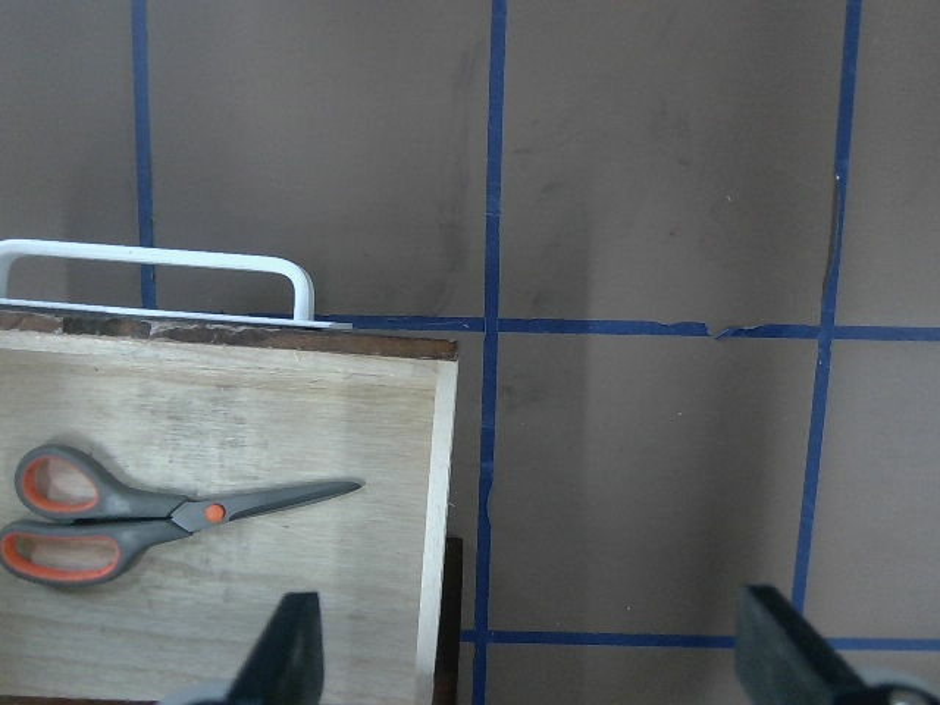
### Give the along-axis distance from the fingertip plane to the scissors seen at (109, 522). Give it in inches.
About 8.0 in

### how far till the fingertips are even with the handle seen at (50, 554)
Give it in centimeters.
About 20.3 cm

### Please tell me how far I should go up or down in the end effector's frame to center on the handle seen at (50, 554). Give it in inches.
2.8 in down

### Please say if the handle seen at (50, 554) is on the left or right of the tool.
Left

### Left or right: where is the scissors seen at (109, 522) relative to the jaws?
Left

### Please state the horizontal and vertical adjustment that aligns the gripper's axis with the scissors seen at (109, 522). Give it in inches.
8.2 in to the left, 2.1 in down

